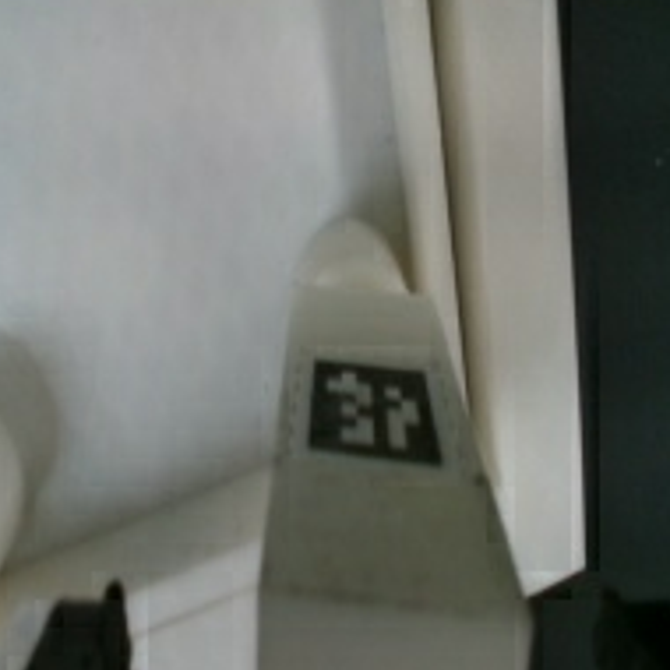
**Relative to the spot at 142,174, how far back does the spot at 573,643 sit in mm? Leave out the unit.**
39

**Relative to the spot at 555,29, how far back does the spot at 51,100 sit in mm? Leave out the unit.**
20

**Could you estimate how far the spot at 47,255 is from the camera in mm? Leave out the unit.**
147

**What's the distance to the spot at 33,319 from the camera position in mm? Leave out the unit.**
150

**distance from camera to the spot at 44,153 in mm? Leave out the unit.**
142

